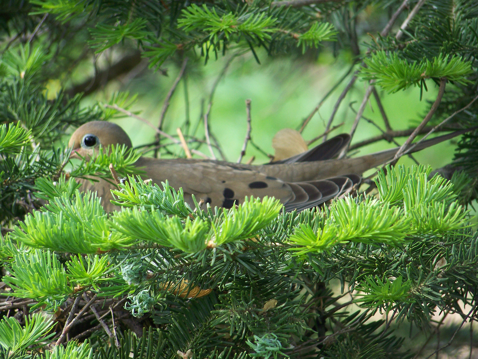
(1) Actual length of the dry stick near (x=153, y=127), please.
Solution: It's 8.5 cm long.
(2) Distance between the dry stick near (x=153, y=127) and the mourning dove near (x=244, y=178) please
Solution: approx 7.7 cm
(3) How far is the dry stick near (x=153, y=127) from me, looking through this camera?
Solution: It's about 46.5 cm away.
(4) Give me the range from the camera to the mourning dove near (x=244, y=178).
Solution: Looks like 45.7 cm.
